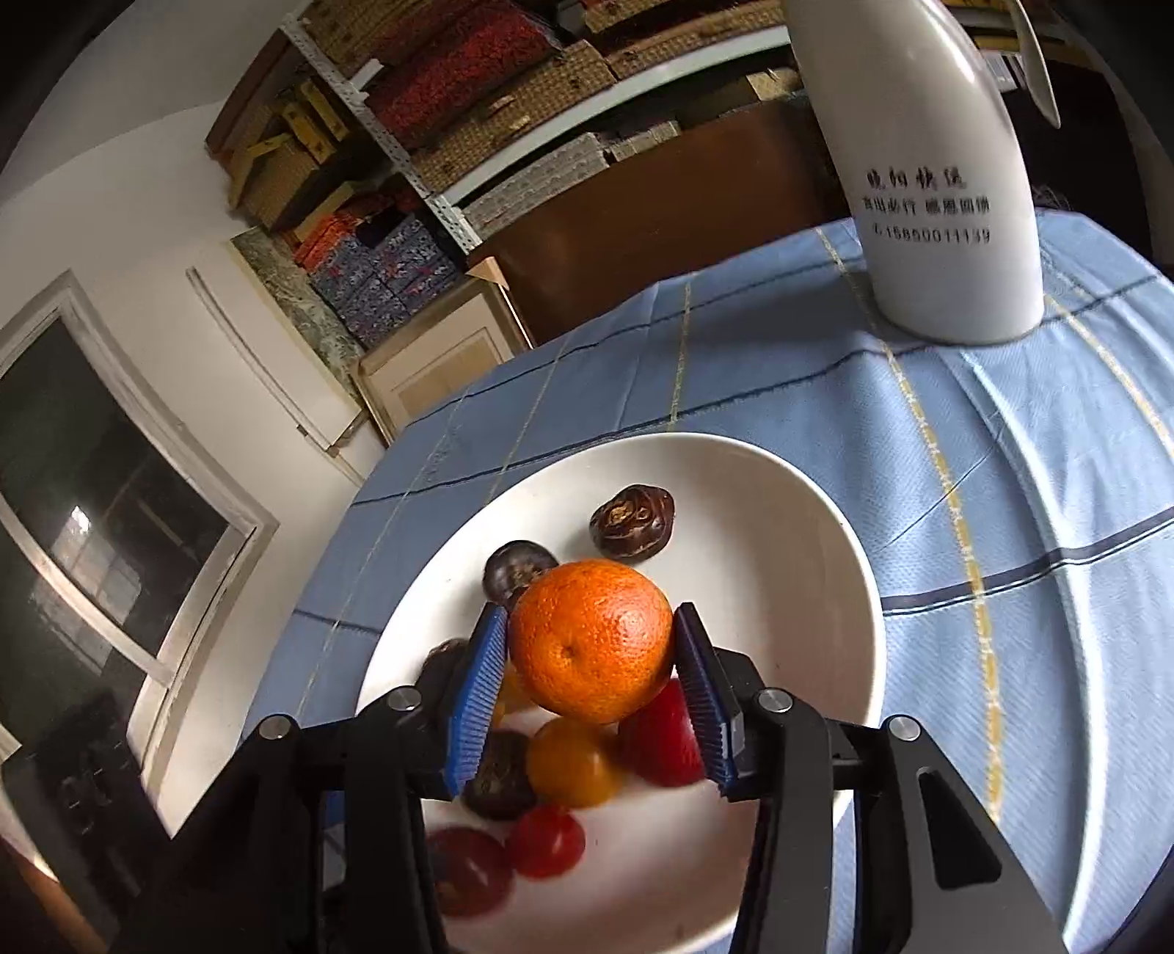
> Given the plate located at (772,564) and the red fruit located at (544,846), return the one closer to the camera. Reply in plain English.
Between the plate located at (772,564) and the red fruit located at (544,846), the one that comes first in depth is the red fruit.
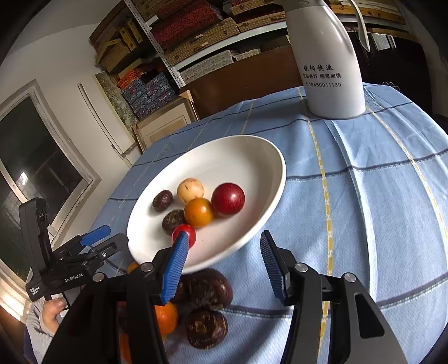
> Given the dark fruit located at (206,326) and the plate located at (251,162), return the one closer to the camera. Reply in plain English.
Between the dark fruit located at (206,326) and the plate located at (251,162), the one that comes first in depth is the dark fruit.
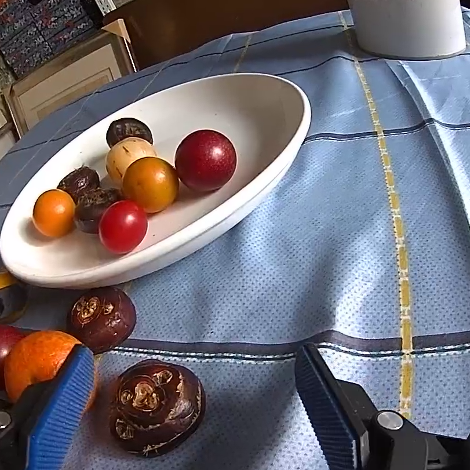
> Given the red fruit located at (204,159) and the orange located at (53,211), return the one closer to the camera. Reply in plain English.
Between the red fruit located at (204,159) and the orange located at (53,211), the one that comes first in depth is the red fruit.
